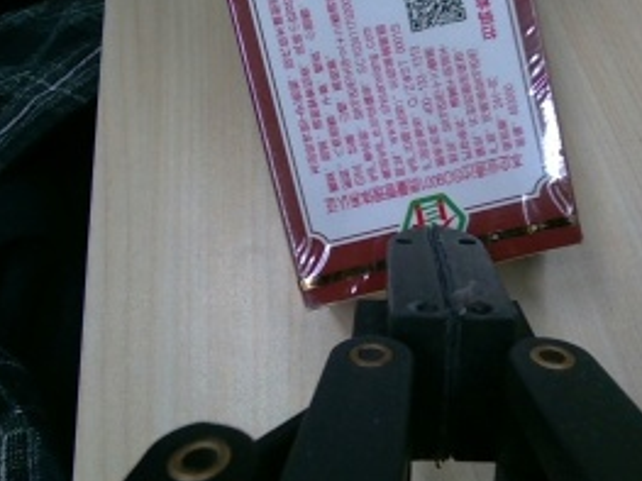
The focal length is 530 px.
Judging by eye, the spot at pixel (296, 294) is 132 millimetres from the camera.
The photo places the spot at pixel (372, 274) at a depth of 97 millimetres.
Relative to the spot at pixel (477, 179), the spot at pixel (145, 74) is further back by 75 millimetres.
Between the spot at pixel (81, 230) and the spot at pixel (504, 67), the one that comes first in depth is the spot at pixel (504, 67).
Along the camera's viewing axis, the spot at pixel (440, 1) is 97 millimetres out.
Measured in 3D, the distance from the spot at pixel (296, 294) to the spot at pixel (477, 179) is 54 millimetres.
The direct distance between the spot at pixel (504, 67) and the spot at pixel (81, 230) works out to 156 millimetres.
The distance from the spot at pixel (440, 1) to the spot at pixel (145, 74) is 112 millimetres.
